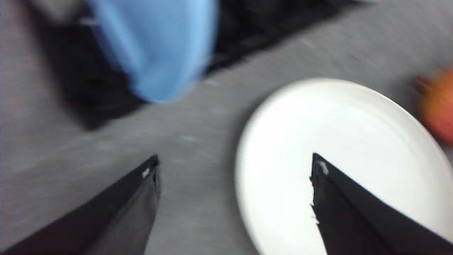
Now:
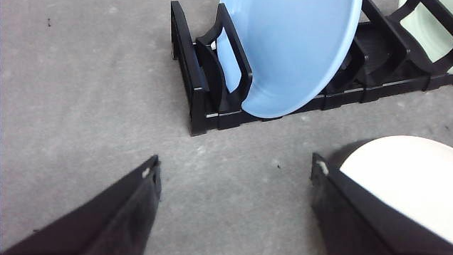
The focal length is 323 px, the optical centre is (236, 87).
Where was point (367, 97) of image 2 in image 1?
[271, 43]
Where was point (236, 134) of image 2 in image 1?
[138, 118]
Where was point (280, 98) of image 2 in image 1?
[169, 79]
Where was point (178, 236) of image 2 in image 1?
hidden
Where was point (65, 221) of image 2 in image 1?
on the gripper
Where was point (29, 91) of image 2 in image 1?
out of view
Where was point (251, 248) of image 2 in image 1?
[169, 232]
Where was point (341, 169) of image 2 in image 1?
[246, 133]
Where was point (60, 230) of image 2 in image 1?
on the gripper
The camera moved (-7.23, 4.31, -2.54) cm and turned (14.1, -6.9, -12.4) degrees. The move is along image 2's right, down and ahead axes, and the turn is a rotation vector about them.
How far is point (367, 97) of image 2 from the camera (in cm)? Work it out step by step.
Match in image 1: (271, 43)
Lens distortion: small
Corrected for the turn = (271, 43) rotated by (-14.1, 6.9, 12.4) degrees = (311, 135)
Parallax in x = 311 - 367 = -56 px
Pixels from centre = 311 - 236 = 75 px
Depth = (focal length × move right - pixels from centre × move ahead) / parallax = (323 × (-7.23) - 75 × (-2.54)) / (-56) = (-2335.29 - (-190.5)) / (-56) = -2144.79 / (-56) = 38.3 cm
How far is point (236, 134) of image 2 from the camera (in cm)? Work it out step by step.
Match in image 1: (138, 118)
Lens distortion: small
Corrected for the turn = (138, 118) rotated by (-14.1, 6.9, 12.4) degrees = (162, 180)
Parallax in x = 162 - 236 = -74 px
Pixels from centre = 162 - 236 = -74 px
Depth = (focal length × move right - pixels from centre × move ahead) / parallax = (323 × (-7.23) - (-74) × (-2.54)) / (-74) = (-2335.29 - 187.96) / (-74) = -2523.25 / (-74) = 34.1 cm
